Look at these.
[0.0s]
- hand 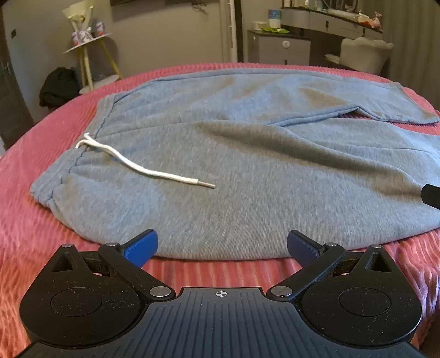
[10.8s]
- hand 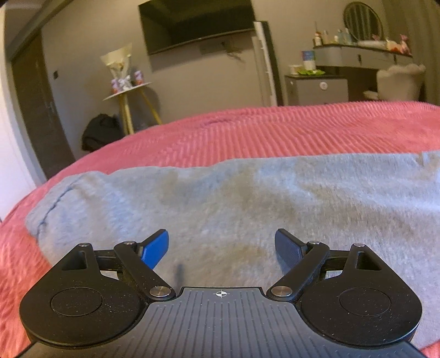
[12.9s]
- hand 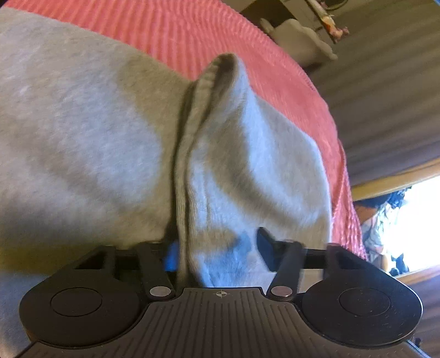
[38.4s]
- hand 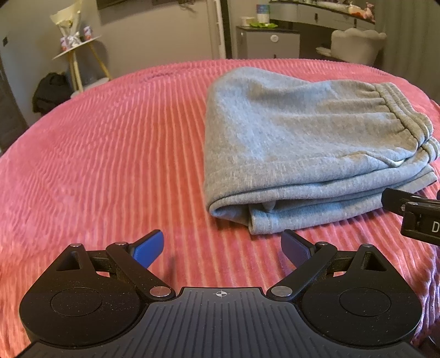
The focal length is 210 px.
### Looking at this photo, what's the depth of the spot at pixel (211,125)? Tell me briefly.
252 mm or so.

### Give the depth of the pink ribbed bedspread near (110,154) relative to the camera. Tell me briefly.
320 mm or so.

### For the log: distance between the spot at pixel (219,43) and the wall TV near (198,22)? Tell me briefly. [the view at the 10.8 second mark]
Roughly 287 mm in a straight line.

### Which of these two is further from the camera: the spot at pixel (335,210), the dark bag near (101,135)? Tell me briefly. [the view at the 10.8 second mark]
The dark bag near (101,135) is farther.

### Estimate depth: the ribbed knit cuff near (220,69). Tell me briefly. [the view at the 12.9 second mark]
Roughly 146 mm from the viewpoint.

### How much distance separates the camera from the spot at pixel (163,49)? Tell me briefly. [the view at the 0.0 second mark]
1524 mm from the camera.

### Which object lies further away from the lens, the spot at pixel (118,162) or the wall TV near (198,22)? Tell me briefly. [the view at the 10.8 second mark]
The wall TV near (198,22) is the farther one.

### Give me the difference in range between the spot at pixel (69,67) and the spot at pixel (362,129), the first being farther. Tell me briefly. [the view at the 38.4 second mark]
967 mm behind.

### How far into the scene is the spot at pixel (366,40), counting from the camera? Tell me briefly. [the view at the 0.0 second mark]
Depth: 954 mm.

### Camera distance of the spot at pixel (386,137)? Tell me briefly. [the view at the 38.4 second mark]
Its depth is about 224 mm.

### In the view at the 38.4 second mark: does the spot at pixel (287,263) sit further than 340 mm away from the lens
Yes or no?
no

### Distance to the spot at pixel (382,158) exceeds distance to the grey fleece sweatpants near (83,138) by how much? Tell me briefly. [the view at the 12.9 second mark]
Roughly 984 mm farther from the camera.

